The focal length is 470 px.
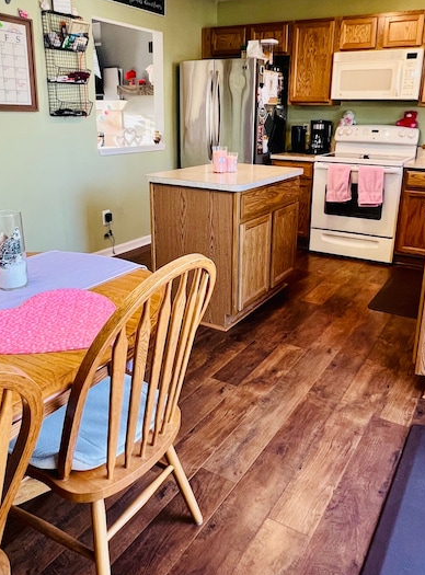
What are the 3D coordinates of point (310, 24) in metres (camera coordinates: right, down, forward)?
(0.91, -2.45, 4.19)

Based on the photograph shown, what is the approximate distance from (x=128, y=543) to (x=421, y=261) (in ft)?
11.1

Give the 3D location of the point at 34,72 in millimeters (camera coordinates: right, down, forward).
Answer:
(-1231, -1491, 3166)

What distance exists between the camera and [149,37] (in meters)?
4.26

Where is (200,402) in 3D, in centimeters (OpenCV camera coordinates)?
(-5, 51, 217)

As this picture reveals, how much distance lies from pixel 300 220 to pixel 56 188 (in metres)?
2.25

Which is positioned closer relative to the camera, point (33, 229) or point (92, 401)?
point (92, 401)

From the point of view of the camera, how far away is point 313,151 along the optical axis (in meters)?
4.55

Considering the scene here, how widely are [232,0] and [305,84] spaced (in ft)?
4.35

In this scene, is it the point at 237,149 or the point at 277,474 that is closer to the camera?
the point at 277,474

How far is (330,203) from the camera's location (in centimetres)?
405

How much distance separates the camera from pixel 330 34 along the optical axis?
13.5 feet

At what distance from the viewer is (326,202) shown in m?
4.06

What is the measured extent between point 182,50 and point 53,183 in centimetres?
210

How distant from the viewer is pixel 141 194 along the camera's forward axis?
4411mm

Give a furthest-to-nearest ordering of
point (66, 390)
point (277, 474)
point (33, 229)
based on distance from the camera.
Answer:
point (33, 229) > point (277, 474) > point (66, 390)

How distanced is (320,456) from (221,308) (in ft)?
3.85

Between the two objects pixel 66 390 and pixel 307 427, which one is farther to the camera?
pixel 307 427

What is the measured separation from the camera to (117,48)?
470cm

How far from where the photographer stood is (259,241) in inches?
115

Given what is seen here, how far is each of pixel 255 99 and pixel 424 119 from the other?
156 centimetres

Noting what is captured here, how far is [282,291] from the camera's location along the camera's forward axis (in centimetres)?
346

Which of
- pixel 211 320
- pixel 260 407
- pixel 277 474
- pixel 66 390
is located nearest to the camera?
pixel 66 390
